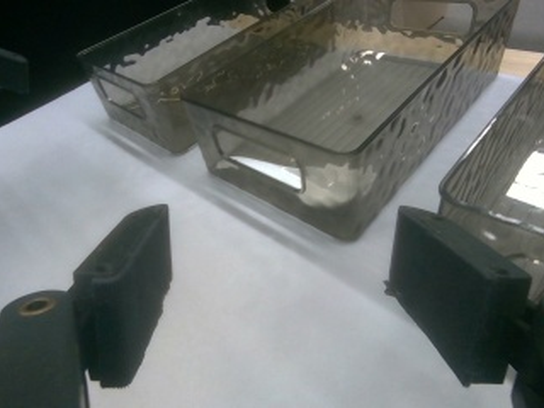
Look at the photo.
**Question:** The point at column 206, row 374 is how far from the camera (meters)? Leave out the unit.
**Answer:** 0.202

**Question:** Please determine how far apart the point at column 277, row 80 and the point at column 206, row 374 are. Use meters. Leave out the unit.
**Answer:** 0.264

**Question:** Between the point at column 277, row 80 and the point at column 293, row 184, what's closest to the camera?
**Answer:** point at column 293, row 184

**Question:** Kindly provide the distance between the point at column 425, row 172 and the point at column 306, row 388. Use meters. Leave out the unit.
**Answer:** 0.182

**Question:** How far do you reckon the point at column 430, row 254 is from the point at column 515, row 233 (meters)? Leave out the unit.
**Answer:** 0.094

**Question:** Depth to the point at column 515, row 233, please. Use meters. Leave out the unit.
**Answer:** 0.153

